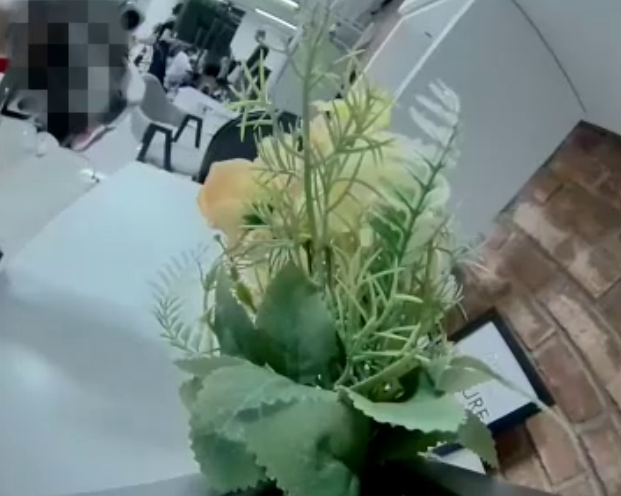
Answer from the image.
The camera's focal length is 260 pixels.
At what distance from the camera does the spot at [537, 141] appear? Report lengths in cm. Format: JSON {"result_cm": 29.5}
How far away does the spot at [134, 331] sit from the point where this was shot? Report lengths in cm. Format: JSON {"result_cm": 26.6}
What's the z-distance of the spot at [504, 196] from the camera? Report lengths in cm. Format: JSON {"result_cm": 34.0}
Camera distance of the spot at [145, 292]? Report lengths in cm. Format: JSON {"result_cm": 31.4}
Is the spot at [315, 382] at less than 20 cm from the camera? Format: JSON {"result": true}
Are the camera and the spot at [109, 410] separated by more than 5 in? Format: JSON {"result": true}
